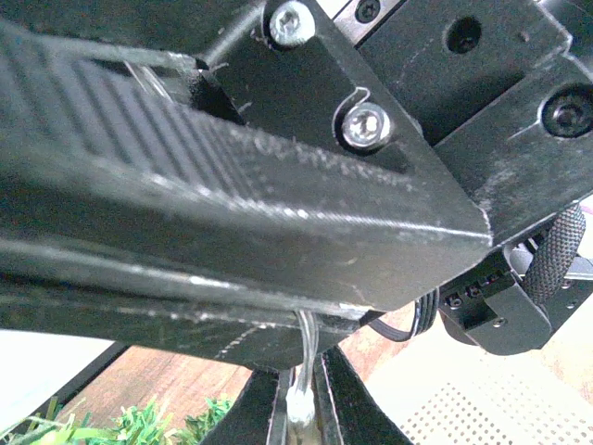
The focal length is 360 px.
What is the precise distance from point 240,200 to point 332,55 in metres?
0.033

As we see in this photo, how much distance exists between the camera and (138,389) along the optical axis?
537mm

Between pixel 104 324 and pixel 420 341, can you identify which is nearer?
pixel 104 324

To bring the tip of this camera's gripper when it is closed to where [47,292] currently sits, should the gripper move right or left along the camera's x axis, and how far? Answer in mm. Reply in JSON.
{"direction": "left", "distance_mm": 22}

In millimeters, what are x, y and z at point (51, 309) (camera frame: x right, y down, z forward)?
(-22, 7, 32)

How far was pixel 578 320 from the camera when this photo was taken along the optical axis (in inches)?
27.37

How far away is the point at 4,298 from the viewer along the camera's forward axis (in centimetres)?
2.9

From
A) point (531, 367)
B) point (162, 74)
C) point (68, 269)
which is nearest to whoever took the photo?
point (68, 269)

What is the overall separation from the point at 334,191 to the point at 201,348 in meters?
0.029

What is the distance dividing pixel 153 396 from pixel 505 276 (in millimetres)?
536

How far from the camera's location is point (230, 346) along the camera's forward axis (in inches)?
2.04

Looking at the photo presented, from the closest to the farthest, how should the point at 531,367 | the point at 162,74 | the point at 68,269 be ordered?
1. the point at 68,269
2. the point at 162,74
3. the point at 531,367

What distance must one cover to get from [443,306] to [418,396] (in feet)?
1.490

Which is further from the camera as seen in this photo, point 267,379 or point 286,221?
point 267,379

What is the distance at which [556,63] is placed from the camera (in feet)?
0.171

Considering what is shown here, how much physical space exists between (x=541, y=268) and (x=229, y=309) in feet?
0.505

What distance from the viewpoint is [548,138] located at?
5.4 centimetres

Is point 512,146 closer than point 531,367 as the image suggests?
Yes

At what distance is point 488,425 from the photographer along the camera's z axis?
0.525 meters

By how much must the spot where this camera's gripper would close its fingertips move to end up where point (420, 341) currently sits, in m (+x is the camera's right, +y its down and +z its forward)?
(0.169, 0.130, 0.417)

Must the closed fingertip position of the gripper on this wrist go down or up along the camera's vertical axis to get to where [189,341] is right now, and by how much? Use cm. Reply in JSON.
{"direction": "up", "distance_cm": 2.0}

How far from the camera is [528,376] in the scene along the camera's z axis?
494mm

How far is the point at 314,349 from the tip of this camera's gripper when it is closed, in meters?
0.033

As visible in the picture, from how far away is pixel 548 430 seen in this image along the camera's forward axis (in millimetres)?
483

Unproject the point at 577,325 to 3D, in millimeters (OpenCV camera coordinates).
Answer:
(529, 191, 684)

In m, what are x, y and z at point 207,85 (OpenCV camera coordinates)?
(-0.016, -0.024, 0.061)

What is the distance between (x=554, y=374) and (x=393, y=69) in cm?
72.9
